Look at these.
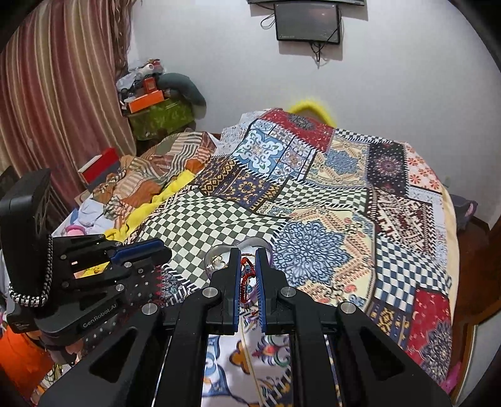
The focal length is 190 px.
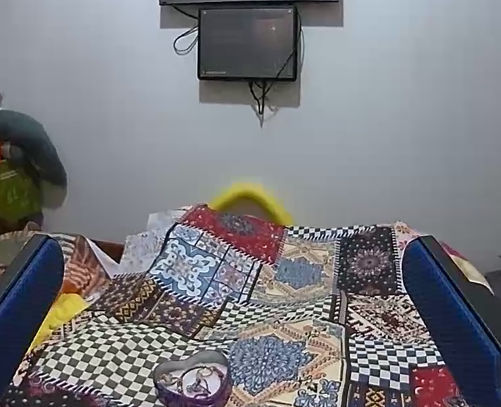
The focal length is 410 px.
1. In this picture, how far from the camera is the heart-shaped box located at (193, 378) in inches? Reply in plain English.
The heart-shaped box located at (193, 378) appears at a camera distance of 19.8 inches.
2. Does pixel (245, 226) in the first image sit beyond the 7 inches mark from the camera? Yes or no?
yes
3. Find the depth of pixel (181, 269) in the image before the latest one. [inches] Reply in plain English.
The camera is separated from pixel (181, 269) in the image before the latest one by 11.9 inches.
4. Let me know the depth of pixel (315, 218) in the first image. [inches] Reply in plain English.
Along the camera's viewing axis, pixel (315, 218) in the first image is 13.3 inches out.
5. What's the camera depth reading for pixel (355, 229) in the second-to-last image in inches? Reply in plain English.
The depth at pixel (355, 229) in the second-to-last image is 11.3 inches.
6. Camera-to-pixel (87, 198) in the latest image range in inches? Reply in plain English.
Seen from the camera, pixel (87, 198) in the latest image lies at a depth of 73.5 inches.
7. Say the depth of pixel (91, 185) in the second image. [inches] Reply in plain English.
From the look of it, pixel (91, 185) in the second image is 72.5 inches from the camera.
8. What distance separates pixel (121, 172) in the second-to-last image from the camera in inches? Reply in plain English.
Along the camera's viewing axis, pixel (121, 172) in the second-to-last image is 33.1 inches out.
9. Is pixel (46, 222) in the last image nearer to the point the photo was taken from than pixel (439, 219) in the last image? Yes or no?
no
